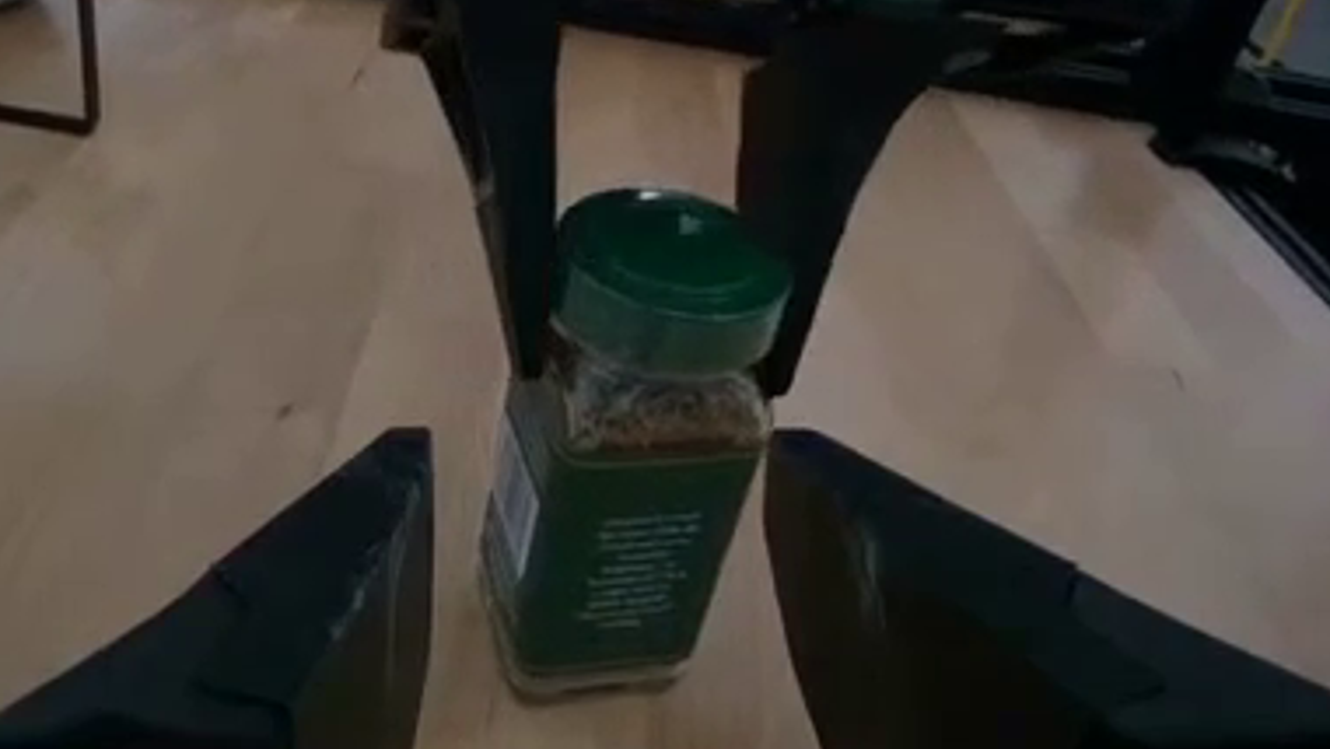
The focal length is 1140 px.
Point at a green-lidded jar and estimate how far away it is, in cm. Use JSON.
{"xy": [638, 428], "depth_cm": 20.0}
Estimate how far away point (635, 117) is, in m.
0.516
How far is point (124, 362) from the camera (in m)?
0.324
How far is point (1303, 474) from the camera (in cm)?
35.5
